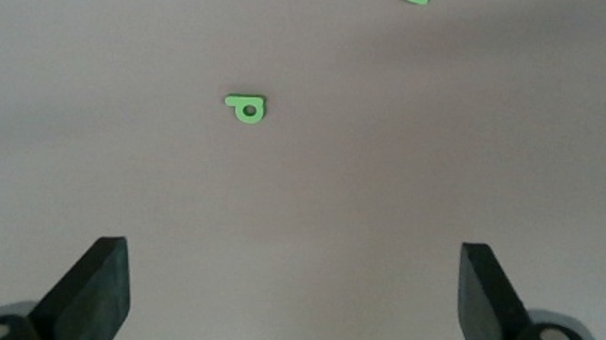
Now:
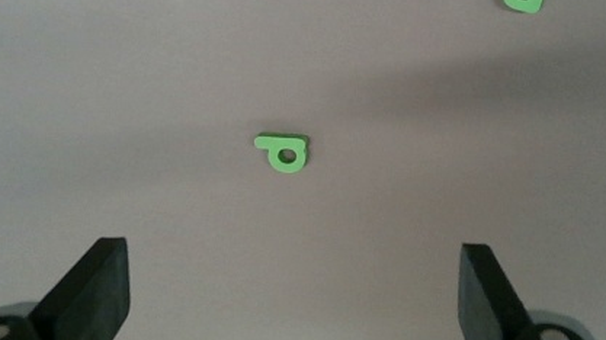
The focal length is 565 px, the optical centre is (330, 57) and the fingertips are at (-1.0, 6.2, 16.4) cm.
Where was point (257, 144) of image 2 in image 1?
[227, 103]
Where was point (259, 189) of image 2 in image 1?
[227, 137]
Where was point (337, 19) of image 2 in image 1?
[286, 9]
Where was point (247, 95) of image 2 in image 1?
[219, 66]
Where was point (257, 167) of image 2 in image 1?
[226, 120]
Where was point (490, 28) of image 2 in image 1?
[395, 15]
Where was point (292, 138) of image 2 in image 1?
[253, 97]
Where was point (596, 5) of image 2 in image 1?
out of view
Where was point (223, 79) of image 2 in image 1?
[200, 54]
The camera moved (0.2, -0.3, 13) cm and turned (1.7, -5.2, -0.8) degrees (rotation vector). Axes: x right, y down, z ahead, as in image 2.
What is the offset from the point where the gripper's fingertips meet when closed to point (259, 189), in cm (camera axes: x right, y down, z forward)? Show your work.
In image 1: (227, 137)
Lens distortion: small
With the camera's turn undone = (227, 137) rotated by (-1.7, 5.2, 0.8) degrees = (278, 152)
Disparity in y = 152 - 189 = -37 px
Pixels from centre = 152 - 57 = 95 px
Depth = (focal length * move down - pixels from centre * move ahead) / disparity = (565 * (-0.3) - 95 * 13) / (-37) = (-169.5 - 1235) / (-37) = -1404.5 / (-37) = 38.0 cm
Right of the camera = (x - centre x) * depth / focal length = (259 - 330) * 38.0 / 565 = -4.8 cm
Down from the camera = (y - centre y) * depth / focal length = (189 - 57) * 38.0 / 565 = 8.9 cm
From the fingertips = (right, down, depth) - fingertips = (-4.8, 8.9, 38.0) - (-1.0, 6.2, 16.4) = (-3.8, 2.7, 21.6) cm
Is that point where the fingertips would close? no
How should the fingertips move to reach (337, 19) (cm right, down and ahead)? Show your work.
In image 1: (286, 9)
Lens distortion: small
With the camera's turn undone = (286, 9) rotated by (-1.7, 5.2, 0.8) degrees = (338, 26)
Disparity in y = 26 - 19 = 7 px, too small to triangulate
Depth by eye: about 33.8 cm
Right of the camera = (x - centre x) * depth / focal length = (337 - 330) * 33.8 / 565 = 0.4 cm
Down from the camera = (y - centre y) * depth / focal length = (19 - 57) * 33.8 / 565 = -2.3 cm
From the fingertips = (right, down, depth) - fingertips = (0.4, -2.3, 33.8) - (-1.0, 6.2, 16.4) = (1.4, -8.5, 17.4) cm
Is that point where the fingertips would close? no
